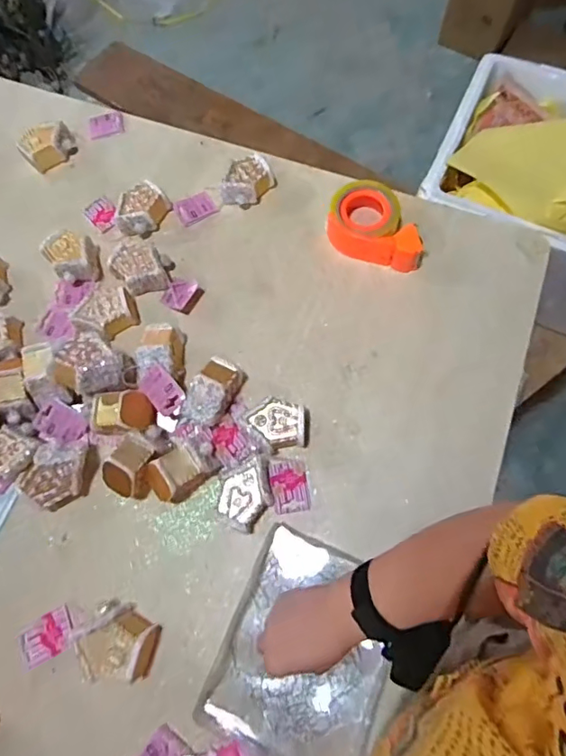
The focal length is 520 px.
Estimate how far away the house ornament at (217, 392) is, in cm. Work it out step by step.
Endpoints: (228, 362), (193, 423)
Real size ≈ 9.2 cm
Size in the image = √((228 − 193)² + (423 − 362)²) = 70 px
Distance = focal length × real size / size in the image = 520 × 9.2 / 70 = 68.3 cm
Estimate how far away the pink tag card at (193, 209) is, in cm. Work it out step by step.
Endpoints: (177, 217), (213, 200)
Real size ≈ 6.4 cm
Size in the image = √((213 − 177)² + (217 − 200)²) = 40 px
Distance = focal length × real size / size in the image = 520 × 6.4 / 40 = 83.2 cm
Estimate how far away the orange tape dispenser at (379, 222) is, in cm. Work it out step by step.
Endpoints: (326, 230), (418, 231)
Real size ≈ 13.6 cm
Size in the image = √((418 − 326)² + (231 − 230)²) = 92 px
Distance = focal length × real size / size in the image = 520 × 13.6 / 92 = 76.9 cm
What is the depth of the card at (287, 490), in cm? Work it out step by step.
Endpoints: (289, 459), (289, 514)
Real size ≈ 6.9 cm
Size in the image = 514 − 459 = 55 px
Distance = focal length × real size / size in the image = 520 × 6.9 / 55 = 65.2 cm
